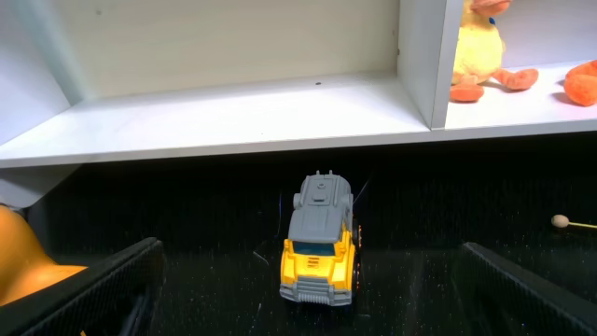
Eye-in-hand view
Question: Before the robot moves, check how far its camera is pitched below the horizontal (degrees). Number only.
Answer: 32

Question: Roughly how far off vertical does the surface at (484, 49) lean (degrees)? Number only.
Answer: 21

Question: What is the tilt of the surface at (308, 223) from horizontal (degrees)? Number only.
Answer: 16

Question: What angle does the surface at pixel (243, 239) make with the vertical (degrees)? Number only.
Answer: 90

